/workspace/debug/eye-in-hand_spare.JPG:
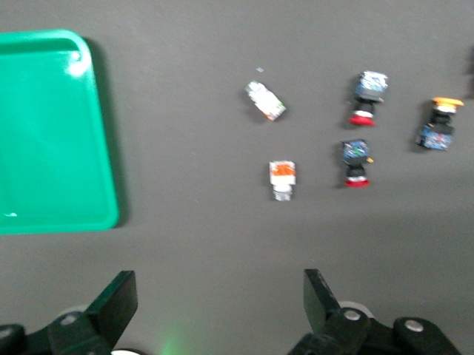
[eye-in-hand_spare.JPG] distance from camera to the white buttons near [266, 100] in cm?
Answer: ~43.6 centimetres.
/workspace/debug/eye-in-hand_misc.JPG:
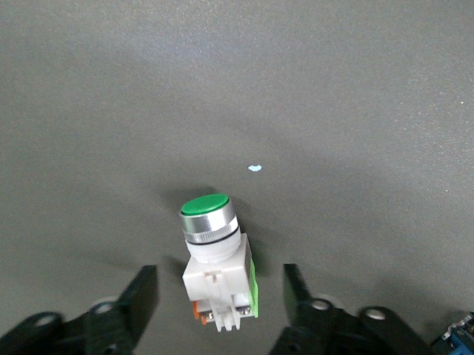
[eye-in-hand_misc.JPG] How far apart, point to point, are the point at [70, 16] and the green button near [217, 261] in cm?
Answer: ~14.1 centimetres.
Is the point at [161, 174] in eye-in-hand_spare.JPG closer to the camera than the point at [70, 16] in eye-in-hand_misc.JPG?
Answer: No.
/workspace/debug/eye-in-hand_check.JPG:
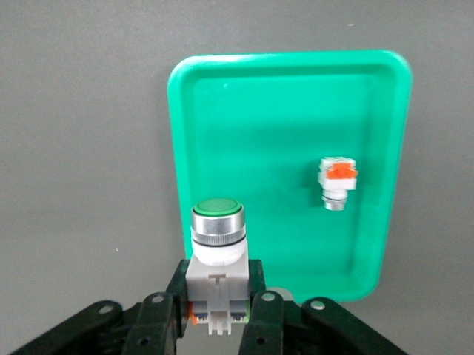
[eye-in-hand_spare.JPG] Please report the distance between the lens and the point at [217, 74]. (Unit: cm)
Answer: ~46.4 centimetres.
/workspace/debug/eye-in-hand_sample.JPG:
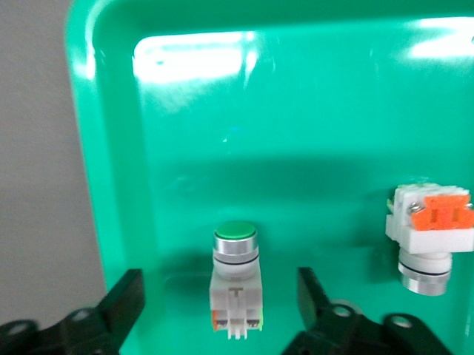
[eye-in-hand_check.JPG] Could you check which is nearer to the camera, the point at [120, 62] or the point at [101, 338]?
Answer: The point at [101, 338].
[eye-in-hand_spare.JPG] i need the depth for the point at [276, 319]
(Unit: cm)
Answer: ~57.7 centimetres.
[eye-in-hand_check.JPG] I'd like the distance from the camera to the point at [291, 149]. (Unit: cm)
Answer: ~35.9 centimetres.
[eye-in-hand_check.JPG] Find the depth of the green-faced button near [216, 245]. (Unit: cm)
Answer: ~14.0 centimetres.
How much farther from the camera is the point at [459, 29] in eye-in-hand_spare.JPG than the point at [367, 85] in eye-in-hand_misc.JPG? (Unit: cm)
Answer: 28.8 centimetres.
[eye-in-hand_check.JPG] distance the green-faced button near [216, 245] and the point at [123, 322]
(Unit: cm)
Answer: ~5.1 centimetres.
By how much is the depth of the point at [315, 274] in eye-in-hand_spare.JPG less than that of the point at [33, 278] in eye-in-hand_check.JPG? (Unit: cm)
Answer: 28.3 centimetres.
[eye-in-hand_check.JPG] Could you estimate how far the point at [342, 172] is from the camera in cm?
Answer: ~33.9 centimetres.
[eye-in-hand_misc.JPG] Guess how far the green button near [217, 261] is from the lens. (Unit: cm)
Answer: ~13.9 centimetres.
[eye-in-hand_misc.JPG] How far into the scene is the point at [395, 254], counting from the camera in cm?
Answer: ~16.6 centimetres.
